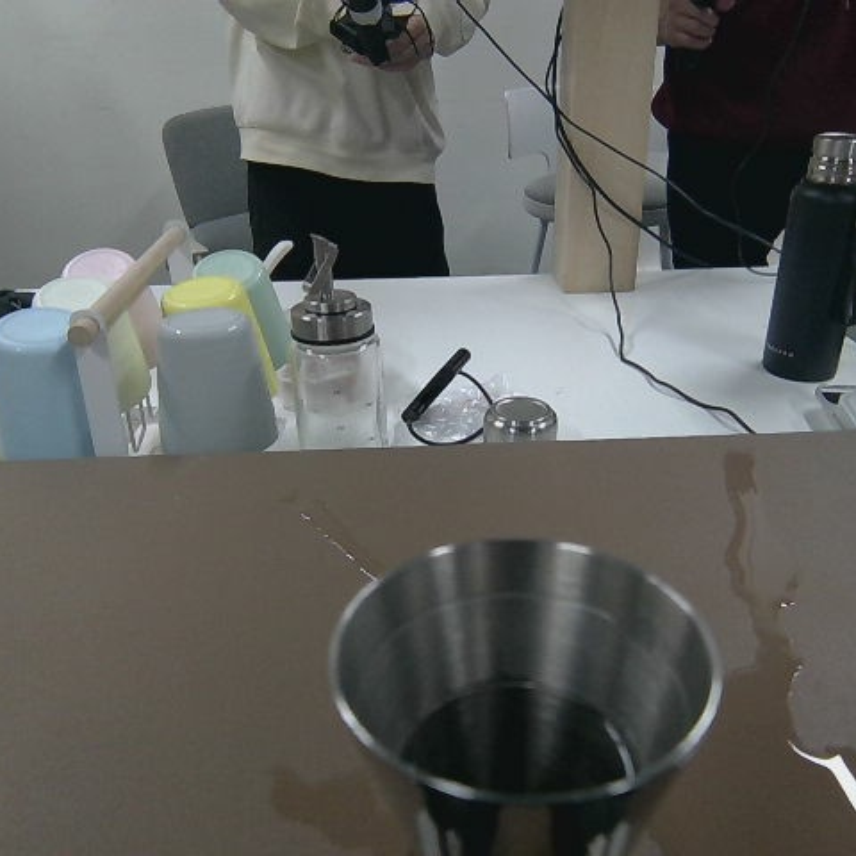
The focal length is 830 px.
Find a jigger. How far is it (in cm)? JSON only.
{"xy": [526, 687], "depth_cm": 23.2}
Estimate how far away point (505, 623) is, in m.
0.23
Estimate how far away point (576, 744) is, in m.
0.23
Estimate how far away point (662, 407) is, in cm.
76.6
